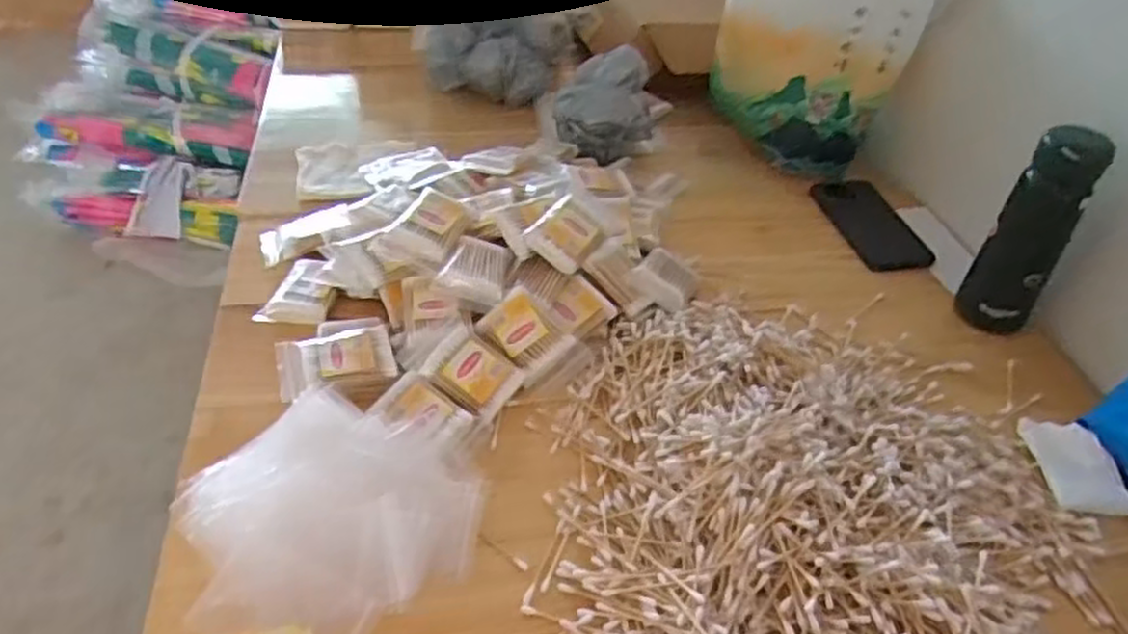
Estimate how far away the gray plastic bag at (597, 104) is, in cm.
92.4
